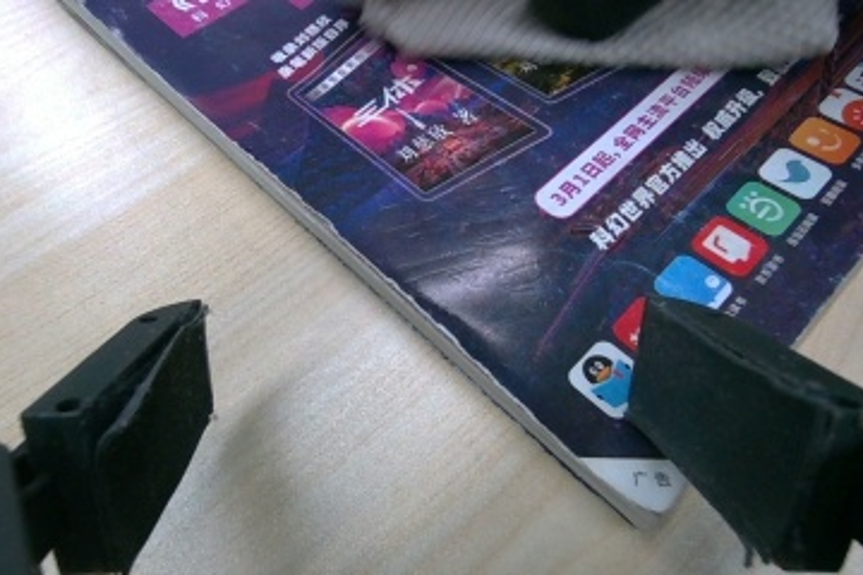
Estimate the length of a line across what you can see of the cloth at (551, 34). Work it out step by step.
True span ≈ 12.1 cm
Edges: (377, 34), (837, 34)
Apparent span = 837 − 377 = 460 px
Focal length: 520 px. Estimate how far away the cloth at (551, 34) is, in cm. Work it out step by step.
Depth = focal length × true span / apparent span = 520 × 12.1 / 460 = 13.7 cm
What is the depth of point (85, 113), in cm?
16.3
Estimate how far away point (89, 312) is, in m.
0.127
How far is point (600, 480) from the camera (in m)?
0.093
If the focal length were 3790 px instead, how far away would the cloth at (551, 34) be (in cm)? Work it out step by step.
Depth = focal length × true span / apparent span = 3790 × 12.1 / 460 = 99.7 cm
